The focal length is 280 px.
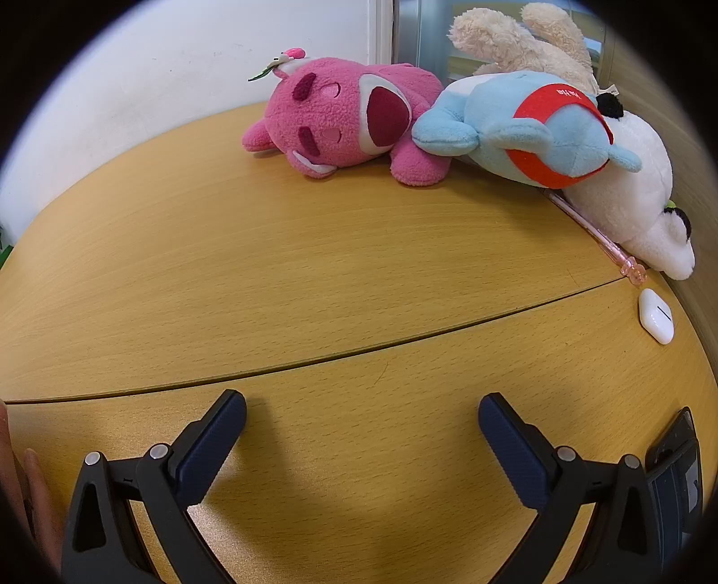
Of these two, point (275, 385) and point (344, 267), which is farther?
point (344, 267)

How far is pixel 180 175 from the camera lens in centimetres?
26.5

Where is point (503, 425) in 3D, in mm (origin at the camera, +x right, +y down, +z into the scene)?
(50, 40, 82)

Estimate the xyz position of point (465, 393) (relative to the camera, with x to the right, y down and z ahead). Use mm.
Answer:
(48, 38, 117)

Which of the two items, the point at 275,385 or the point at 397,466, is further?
the point at 275,385

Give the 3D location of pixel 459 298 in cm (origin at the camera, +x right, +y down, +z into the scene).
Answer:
(5.6, -0.7, 14.9)

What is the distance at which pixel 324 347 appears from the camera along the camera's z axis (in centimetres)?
13.1

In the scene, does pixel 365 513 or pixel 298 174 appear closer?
pixel 365 513

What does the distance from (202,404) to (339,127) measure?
220 millimetres

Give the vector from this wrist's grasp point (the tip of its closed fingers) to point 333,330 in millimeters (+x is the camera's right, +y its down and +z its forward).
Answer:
(-14, -27, 7)

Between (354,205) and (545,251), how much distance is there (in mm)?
153

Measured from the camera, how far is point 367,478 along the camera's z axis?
9.6 cm

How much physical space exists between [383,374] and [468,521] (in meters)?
0.08

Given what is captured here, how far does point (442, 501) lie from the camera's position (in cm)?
8.9

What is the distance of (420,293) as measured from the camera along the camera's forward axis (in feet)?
0.49

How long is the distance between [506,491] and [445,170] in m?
0.24

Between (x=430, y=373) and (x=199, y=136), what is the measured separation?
21.98 inches

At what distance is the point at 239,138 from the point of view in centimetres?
33.1

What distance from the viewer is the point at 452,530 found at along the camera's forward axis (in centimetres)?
8.1

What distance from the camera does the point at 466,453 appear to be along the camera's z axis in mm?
101

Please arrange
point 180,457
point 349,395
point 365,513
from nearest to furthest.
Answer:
point 180,457
point 365,513
point 349,395

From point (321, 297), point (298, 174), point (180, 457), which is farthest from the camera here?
point (298, 174)

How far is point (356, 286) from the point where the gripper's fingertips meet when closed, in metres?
0.06

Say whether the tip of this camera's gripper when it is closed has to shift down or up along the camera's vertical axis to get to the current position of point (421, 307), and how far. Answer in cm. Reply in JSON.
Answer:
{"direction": "up", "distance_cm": 3.8}

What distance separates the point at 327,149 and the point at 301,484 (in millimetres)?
239

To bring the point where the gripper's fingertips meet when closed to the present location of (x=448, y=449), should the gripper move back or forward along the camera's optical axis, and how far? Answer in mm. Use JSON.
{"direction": "back", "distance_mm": 27}

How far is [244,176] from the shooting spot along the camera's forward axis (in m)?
0.24
